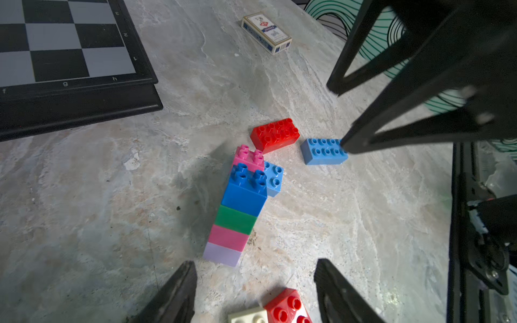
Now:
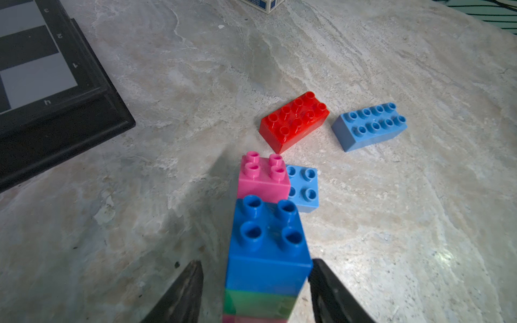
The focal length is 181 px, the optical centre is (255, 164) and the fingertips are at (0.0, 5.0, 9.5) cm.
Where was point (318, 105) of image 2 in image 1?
[293, 128]
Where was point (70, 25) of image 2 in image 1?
[134, 29]
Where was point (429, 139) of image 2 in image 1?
[363, 171]
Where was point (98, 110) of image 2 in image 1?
[142, 92]
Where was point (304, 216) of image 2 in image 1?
[269, 198]
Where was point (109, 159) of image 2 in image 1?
[140, 128]
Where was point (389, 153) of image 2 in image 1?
[335, 172]
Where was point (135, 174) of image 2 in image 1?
[157, 143]
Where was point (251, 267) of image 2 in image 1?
[238, 191]
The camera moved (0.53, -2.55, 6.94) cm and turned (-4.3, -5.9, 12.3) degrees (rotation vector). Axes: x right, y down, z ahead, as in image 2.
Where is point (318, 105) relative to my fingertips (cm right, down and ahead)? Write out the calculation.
In image 1: (293, 128)
Lens distortion: small, but non-square pixels can throw off triangulation
Depth by eye ≈ 17.2 cm
Right of the camera ≈ 6.0 cm
Down from the camera ≈ -5.3 cm
From the fingertips = (right, down, depth) - fingertips = (6.0, -5.3, 17.2) - (0.0, 5.0, 9.5) = (6.0, -10.3, 7.7) cm
Would the fingertips close on that exact spot? no
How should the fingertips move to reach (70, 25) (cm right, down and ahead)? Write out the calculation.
In image 1: (134, 29)
Lens distortion: small
Corrected for the turn = (134, 29) rotated by (4.3, 5.9, -12.3) degrees = (128, 44)
Disparity in x = 128 - 70 = 58 px
Pixels from centre = 128 - 255 = -127 px
Depth = (focal length * move right - pixels from centre * move ahead) / disparity = (181 * 0.53 - (-127) * 6.94) / 58 = (95.93 - (-881.38)) / 58 = 977.31 / 58 = 16.9 cm
Right of the camera ≈ -17.2 cm
Down from the camera ≈ -12.3 cm
From the fingertips = (right, down, depth) - fingertips = (-17.2, -12.3, 16.9) - (0.0, 5.0, 9.5) = (-17.2, -17.3, 7.4) cm
Would the fingertips close on that exact spot? no
